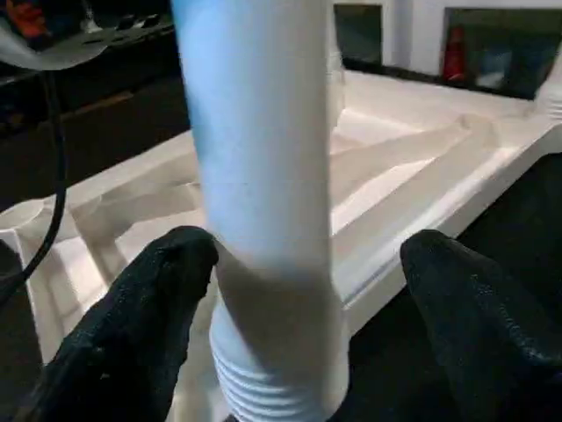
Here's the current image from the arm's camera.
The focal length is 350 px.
Query: In this image, which is closer: point (188, 192) or point (498, 336)?
Result: Point (498, 336).
Query: how far apart point (188, 192) and point (498, 336)
Roughly is fine.
Result: Around 385 mm.
